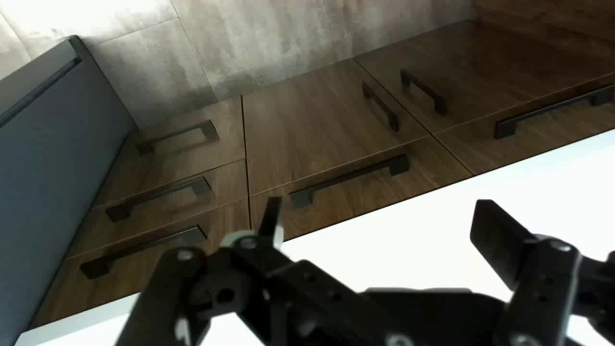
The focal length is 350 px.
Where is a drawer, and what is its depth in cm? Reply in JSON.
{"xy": [368, 189], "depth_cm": 62.6}
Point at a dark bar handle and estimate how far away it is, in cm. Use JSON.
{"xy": [398, 164], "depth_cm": 63.4}
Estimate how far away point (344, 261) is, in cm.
53.7
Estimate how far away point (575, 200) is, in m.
0.49
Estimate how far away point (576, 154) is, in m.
0.55
